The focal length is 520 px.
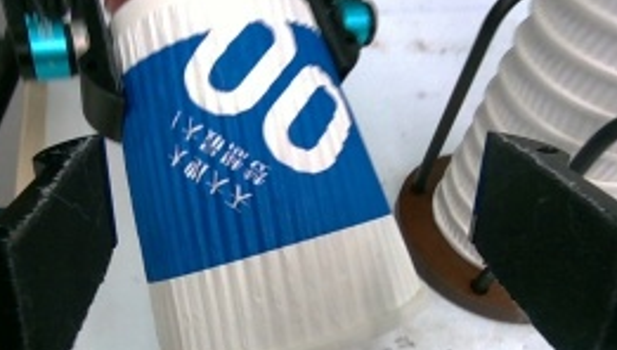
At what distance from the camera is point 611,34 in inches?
6.96

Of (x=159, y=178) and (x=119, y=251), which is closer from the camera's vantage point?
(x=159, y=178)

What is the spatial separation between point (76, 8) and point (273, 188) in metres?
0.072

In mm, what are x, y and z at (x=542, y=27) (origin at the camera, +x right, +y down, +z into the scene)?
(84, -54, 199)

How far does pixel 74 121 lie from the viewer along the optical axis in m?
0.307

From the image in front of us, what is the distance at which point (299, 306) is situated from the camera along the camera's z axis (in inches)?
4.12

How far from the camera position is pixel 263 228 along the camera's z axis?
10.8cm

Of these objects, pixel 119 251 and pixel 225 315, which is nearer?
pixel 225 315

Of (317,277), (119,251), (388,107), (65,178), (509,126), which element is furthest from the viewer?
(388,107)

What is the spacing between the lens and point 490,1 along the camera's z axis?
49.2 centimetres

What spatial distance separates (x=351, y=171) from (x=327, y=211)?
0.013 meters

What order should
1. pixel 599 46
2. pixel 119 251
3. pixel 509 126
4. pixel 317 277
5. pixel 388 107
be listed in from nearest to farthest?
pixel 317 277 → pixel 599 46 → pixel 509 126 → pixel 119 251 → pixel 388 107

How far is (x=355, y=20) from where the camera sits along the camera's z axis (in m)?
0.163

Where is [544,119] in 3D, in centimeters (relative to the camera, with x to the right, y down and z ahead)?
(8.8, -2.1, 20.5)

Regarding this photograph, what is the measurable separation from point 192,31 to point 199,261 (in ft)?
0.172

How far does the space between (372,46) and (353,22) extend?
256mm

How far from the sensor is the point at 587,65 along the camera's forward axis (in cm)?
18.4

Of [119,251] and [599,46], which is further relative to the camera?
[119,251]

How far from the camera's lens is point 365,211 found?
4.59 inches

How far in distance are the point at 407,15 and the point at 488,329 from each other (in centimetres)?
29.0

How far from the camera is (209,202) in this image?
0.361 ft

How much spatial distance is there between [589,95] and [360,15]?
88 mm

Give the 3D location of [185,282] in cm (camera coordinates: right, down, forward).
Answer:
(-2.7, 2.3, 10.9)
